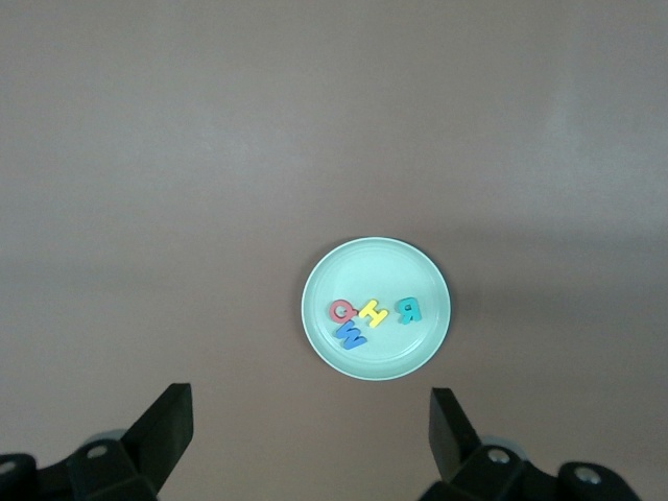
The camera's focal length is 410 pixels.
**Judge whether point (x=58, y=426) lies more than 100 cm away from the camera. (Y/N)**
N.

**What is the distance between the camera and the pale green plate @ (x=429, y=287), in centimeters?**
Close to 55.4 cm.

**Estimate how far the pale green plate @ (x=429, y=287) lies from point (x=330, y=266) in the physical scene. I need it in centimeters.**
Approximately 13.9 cm.

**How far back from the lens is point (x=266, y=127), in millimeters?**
Roughly 539 mm.

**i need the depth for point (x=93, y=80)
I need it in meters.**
Around 0.539 m.

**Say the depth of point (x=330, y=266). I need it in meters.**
It's about 0.554 m away.

